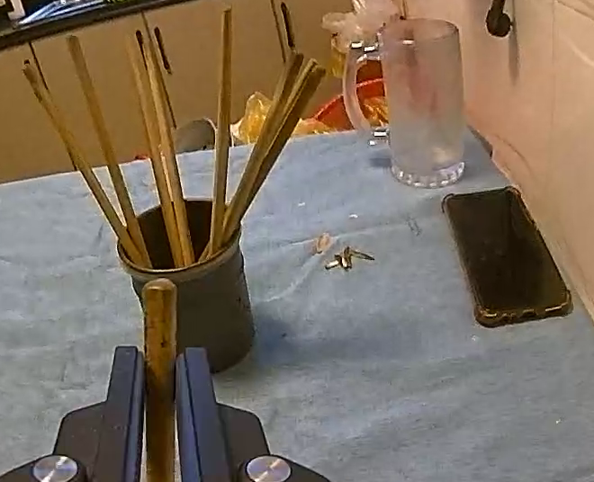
Please report the distance between the lens and point (4, 54). No need to be exact. 1.45 meters
Is point (38, 401) set back farther from the camera than point (63, 303)? Yes or no? No
how far away is point (509, 246) from the camera in this shot
No need to be exact. 0.44 meters
Distance, point (397, 463) to point (4, 54)? No need to be exact. 1.63 meters
Give me the range from the camera to point (549, 379). No need to be exact. 0.34 meters
Checking: how far is point (401, 272) from my camera right now? No need to be exact. 0.45 meters
Report the depth value at point (397, 463). No need to be exact. 0.31 meters
